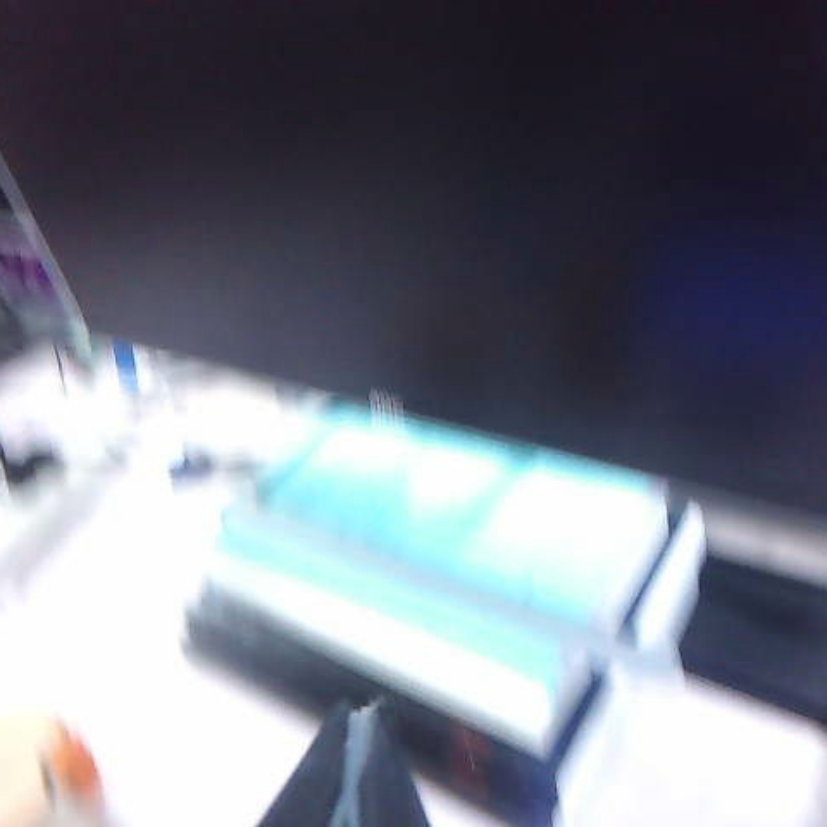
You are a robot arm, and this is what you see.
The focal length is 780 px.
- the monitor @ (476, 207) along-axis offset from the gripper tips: 25 cm
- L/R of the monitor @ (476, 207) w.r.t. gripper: right
